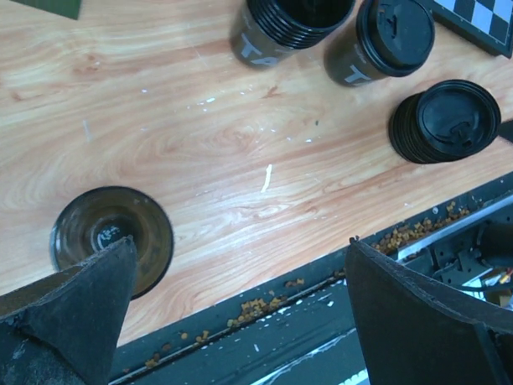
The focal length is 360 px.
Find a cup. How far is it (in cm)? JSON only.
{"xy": [381, 49], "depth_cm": 35.0}
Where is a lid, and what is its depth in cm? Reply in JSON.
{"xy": [401, 24], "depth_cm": 35.8}
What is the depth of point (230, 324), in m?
0.41
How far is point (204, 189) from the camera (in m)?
0.39
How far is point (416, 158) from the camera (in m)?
0.45
